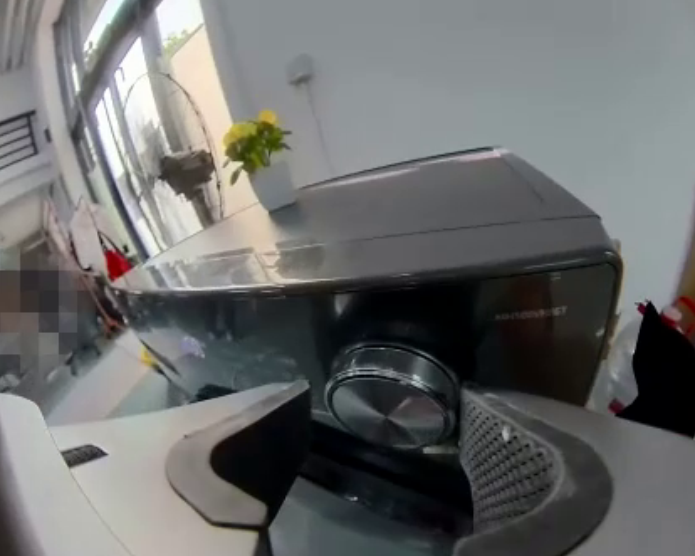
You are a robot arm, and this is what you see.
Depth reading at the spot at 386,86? The spot at 386,86 sits about 26 inches away.
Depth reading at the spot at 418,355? The spot at 418,355 sits about 4 inches away.
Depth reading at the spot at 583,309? The spot at 583,309 sits about 3 inches away.
